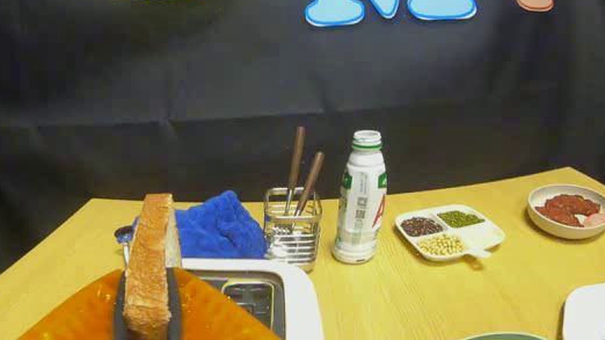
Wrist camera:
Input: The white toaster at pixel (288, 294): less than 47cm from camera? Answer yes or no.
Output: Yes
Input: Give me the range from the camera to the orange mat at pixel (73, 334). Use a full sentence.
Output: The orange mat at pixel (73, 334) lies at roughly 8.3cm from the camera.
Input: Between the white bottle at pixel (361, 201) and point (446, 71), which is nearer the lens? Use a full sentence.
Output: Between point (446, 71) and the white bottle at pixel (361, 201), the one more in the foreground is the white bottle at pixel (361, 201).
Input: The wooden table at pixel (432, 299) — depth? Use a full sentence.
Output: The distance from the camera to the wooden table at pixel (432, 299) is 44.5cm.
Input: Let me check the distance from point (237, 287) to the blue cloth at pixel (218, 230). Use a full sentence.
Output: The direct distance between point (237, 287) and the blue cloth at pixel (218, 230) works out to 28.0cm.
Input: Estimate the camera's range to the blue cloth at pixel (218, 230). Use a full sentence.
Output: From the look of it, the blue cloth at pixel (218, 230) is 50.1cm from the camera.
